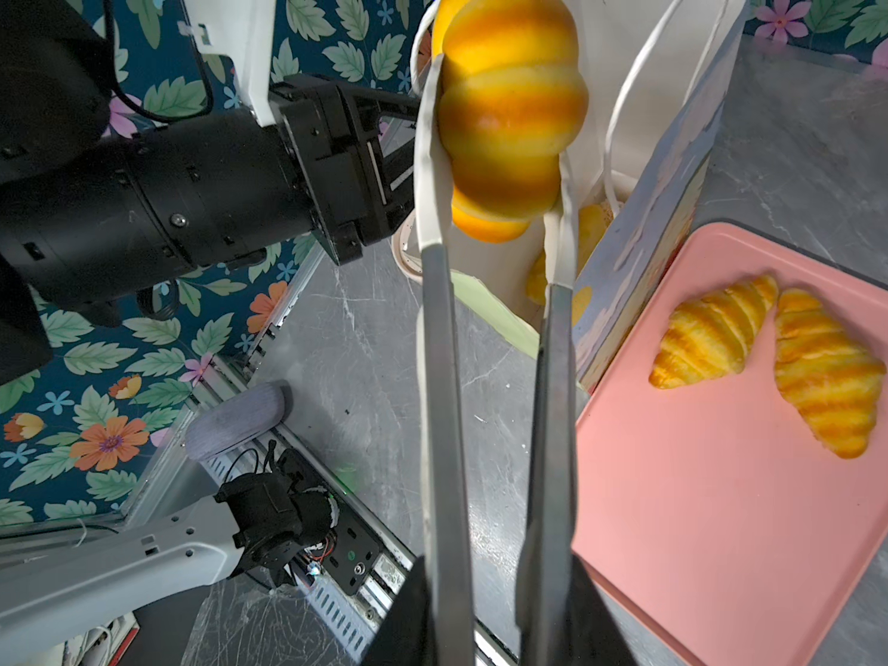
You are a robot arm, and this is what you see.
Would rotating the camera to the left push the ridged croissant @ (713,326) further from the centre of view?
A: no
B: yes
B
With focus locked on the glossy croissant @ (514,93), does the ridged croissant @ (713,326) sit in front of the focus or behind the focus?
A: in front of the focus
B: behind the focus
B
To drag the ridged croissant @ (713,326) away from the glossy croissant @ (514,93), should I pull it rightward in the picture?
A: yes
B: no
A
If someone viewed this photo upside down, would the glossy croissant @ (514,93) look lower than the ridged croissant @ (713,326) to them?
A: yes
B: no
A
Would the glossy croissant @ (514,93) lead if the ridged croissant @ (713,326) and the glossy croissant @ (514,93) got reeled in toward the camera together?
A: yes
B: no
A
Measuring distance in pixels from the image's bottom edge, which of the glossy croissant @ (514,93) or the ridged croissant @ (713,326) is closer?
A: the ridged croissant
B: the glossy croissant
A
